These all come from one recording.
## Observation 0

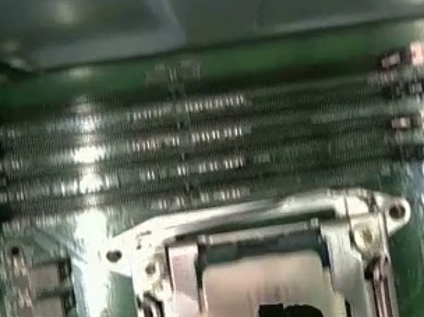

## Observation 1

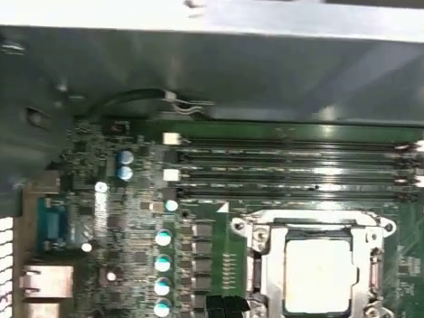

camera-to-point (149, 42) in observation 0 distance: 17.4 centimetres
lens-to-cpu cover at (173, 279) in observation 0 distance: 18.0 centimetres
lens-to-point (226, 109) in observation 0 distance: 18.1 centimetres
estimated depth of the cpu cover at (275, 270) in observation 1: 21.0 centimetres
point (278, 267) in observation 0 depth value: 17.6 centimetres
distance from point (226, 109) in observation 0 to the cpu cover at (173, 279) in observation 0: 5.7 centimetres
